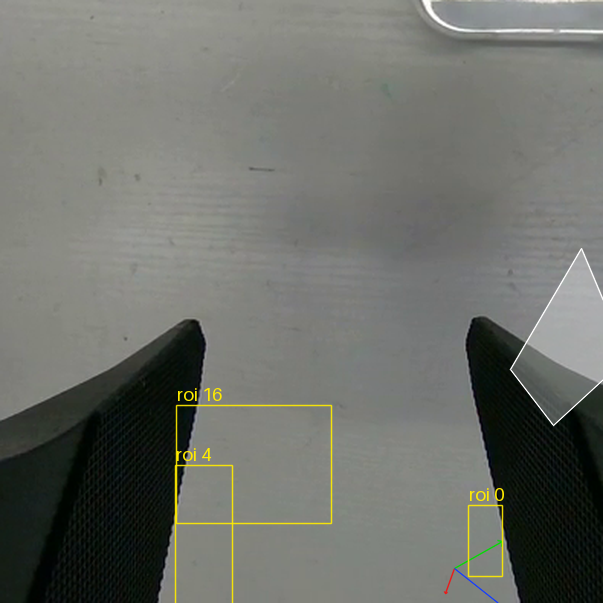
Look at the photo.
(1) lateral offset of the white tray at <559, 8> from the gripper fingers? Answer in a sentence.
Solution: Laterally, the white tray at <559, 8> lies away from the gripper tips by 6.9 cm to the right.
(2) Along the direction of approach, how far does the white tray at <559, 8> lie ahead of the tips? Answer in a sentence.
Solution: Along the gripper's pointing direction, the white tray at <559, 8> lies ahead of the fingertips by 9.3 cm.
